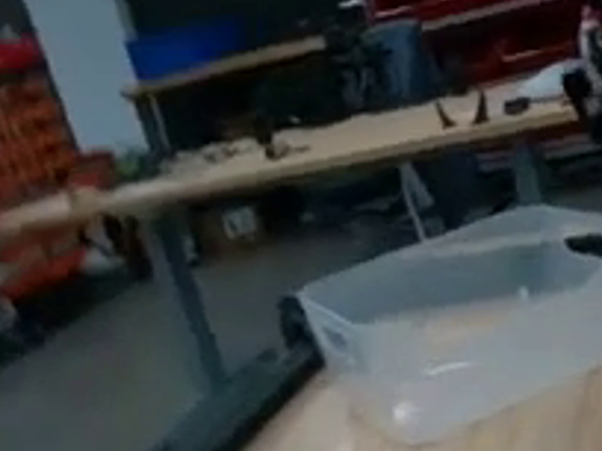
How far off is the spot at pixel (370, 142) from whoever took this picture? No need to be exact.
~8 feet.
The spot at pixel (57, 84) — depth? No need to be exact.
~19 feet.
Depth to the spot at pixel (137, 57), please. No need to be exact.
~16 feet.
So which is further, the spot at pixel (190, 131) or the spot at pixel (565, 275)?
The spot at pixel (190, 131).
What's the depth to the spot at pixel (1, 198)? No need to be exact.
~16 feet.
